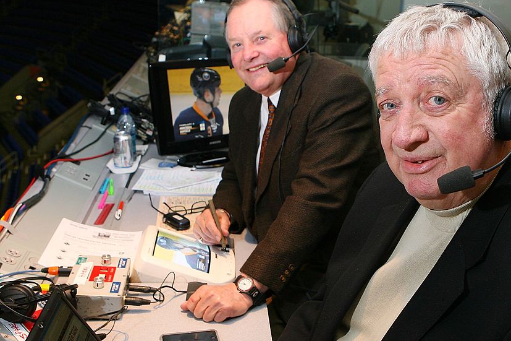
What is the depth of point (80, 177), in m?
2.154
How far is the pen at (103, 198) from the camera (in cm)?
197.6
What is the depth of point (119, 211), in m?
1.852
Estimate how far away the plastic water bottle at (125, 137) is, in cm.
247.1
